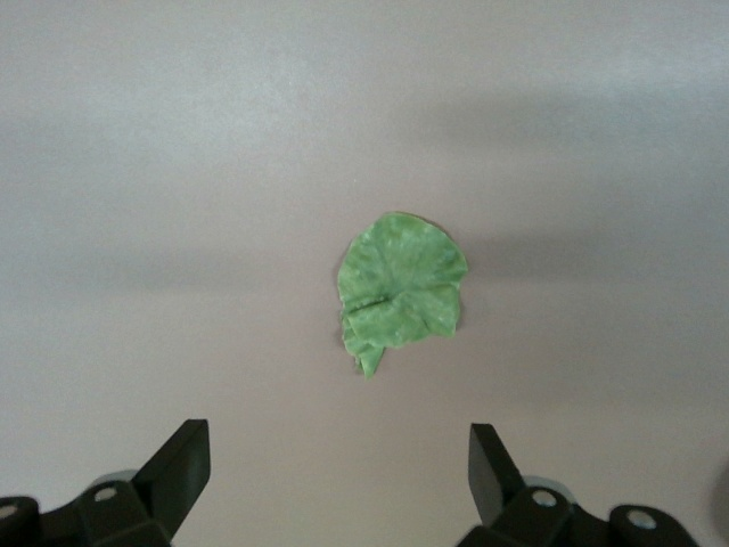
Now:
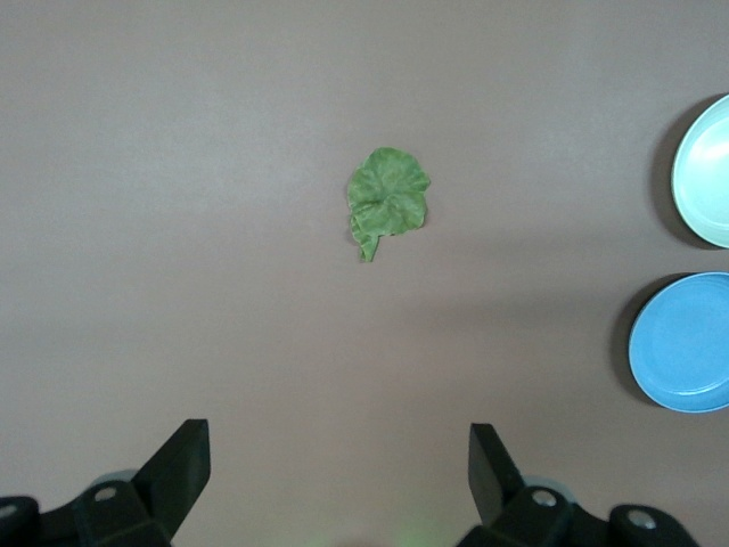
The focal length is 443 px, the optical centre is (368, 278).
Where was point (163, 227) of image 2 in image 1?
[66, 315]
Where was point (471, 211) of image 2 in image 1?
[530, 312]
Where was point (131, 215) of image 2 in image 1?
[17, 298]
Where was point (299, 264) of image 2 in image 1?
[266, 373]
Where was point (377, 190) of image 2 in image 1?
[384, 281]
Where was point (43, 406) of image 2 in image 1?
out of view
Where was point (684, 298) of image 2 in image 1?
out of view
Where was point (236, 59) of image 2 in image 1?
[146, 60]
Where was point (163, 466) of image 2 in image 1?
on the gripper
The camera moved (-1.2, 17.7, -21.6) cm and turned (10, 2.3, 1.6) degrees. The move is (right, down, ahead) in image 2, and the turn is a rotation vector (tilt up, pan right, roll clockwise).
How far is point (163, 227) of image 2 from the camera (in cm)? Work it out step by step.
Same point in image 1: (66, 315)
Lens distortion: small
Corrected for the turn = (66, 315) rotated by (-10, -2.3, -1.6) degrees = (31, 407)
Shift in y = 407 - 227 = 180 px
Pixels from centre = 407 - 278 = 129 px
Depth = (focal length * move down - pixels from centre * move ahead) / shift = (443 * 17.7 - 129 * (-21.6)) / 180 = (7841.1 - (-2786.4)) / 180 = 10627.5 / 180 = 59.0 cm
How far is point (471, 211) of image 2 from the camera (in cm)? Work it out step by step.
Same point in image 1: (530, 312)
Lens distortion: small
Corrected for the turn = (530, 312) rotated by (-10, -2.3, -1.6) degrees = (516, 386)
Shift in y = 386 - 211 = 175 px
Pixels from centre = 386 - 278 = 108 px
Depth = (focal length * move down - pixels from centre * move ahead) / shift = (443 * 17.7 - 108 * (-21.6)) / 175 = (7841.1 - (-2332.8)) / 175 = 10173.9 / 175 = 58.1 cm
